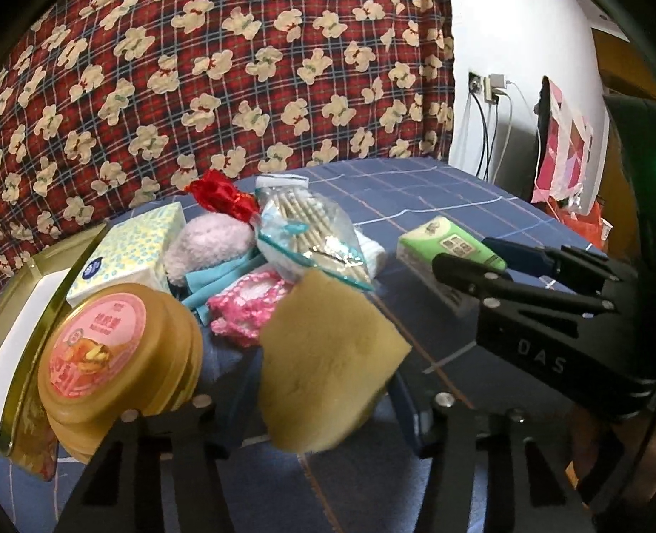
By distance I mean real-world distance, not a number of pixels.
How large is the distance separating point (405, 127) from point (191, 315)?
63.8 centimetres

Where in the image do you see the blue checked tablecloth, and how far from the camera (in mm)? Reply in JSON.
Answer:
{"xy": [373, 483], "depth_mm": 85}

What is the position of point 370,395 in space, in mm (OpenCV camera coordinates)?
(16, 49, 90)

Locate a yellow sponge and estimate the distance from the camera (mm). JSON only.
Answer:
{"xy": [327, 359], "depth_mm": 90}

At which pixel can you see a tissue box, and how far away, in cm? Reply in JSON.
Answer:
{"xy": [126, 252], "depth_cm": 15.5}

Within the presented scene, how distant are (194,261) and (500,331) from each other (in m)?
0.170

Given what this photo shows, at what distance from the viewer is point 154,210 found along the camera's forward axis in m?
0.224

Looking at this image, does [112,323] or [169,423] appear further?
[112,323]

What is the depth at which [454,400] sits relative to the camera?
7.1cm

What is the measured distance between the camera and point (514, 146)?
27.09 inches

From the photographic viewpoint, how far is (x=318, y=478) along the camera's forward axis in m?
0.088

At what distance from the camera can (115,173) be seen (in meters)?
0.337

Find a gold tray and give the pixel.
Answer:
(12, 314)

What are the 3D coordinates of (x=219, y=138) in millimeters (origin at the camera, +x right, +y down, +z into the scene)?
(-202, -245, 418)

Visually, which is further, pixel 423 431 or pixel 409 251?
pixel 409 251

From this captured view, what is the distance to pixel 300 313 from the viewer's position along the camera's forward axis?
4.17 inches

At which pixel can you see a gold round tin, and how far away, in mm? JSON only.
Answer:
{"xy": [114, 346], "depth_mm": 87}

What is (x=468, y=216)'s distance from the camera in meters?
0.318

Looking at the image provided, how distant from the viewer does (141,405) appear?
0.243 feet

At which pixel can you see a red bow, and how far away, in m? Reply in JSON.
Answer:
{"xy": [215, 195], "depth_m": 0.163}

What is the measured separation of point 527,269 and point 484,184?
1.348 ft

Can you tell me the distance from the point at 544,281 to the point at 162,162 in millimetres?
585

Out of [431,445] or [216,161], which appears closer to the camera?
[431,445]
